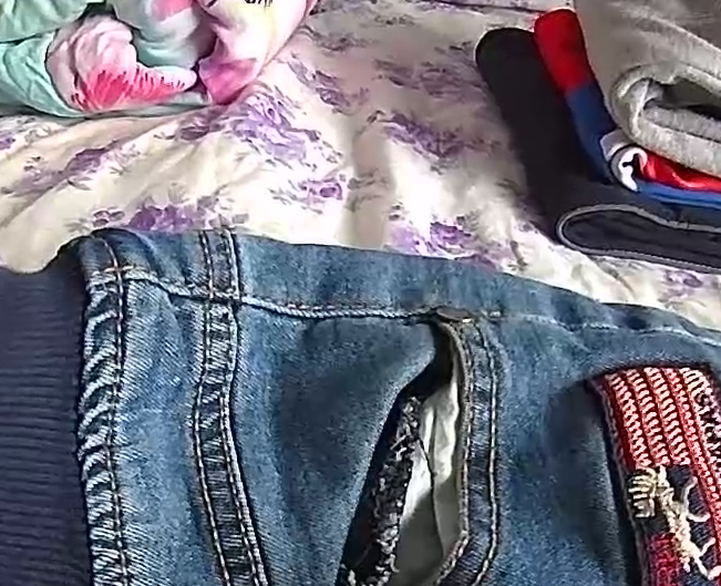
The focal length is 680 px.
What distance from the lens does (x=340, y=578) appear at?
0.114m

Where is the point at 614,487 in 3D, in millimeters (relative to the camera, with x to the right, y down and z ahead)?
(54, 40, 132)

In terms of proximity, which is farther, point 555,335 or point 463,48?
point 463,48

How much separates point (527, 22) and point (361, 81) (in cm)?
23.1

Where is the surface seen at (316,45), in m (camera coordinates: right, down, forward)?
(-0.029, -0.166, 0.432)

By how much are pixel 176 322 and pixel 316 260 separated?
0.046 metres

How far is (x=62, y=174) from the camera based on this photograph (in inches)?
9.67

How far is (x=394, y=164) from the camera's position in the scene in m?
0.295

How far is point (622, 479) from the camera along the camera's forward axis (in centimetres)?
13.4

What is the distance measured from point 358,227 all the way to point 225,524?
0.493 ft

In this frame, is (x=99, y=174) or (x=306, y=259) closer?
(x=306, y=259)

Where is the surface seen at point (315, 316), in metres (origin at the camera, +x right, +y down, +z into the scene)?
(-0.011, 0.005, 0.158)

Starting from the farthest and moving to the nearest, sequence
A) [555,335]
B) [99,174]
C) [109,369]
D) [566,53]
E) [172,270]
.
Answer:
[566,53] > [99,174] > [555,335] > [172,270] > [109,369]

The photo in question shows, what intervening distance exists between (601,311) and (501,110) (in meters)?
0.228

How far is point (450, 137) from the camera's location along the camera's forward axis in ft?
1.103

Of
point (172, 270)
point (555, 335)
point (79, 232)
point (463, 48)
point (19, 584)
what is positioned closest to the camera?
point (19, 584)

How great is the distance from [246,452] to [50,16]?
0.873 ft

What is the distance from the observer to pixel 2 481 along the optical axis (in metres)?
0.098

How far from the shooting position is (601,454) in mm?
138

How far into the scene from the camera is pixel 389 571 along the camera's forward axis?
4.57 inches

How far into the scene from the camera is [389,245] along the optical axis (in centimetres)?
24.1

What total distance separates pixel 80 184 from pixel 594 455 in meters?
0.197

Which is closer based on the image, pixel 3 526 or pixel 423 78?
pixel 3 526
